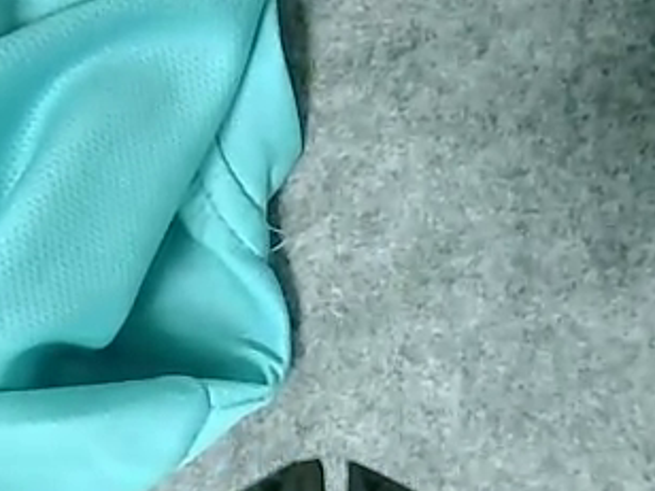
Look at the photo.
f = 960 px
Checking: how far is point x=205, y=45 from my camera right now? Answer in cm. 16.3
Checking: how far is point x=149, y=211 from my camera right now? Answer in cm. 16.5
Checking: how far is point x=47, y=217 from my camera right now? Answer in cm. 15.6
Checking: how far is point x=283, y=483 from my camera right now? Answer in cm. 12.8
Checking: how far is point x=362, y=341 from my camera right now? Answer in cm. 18.4
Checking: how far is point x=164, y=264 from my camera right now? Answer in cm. 17.6
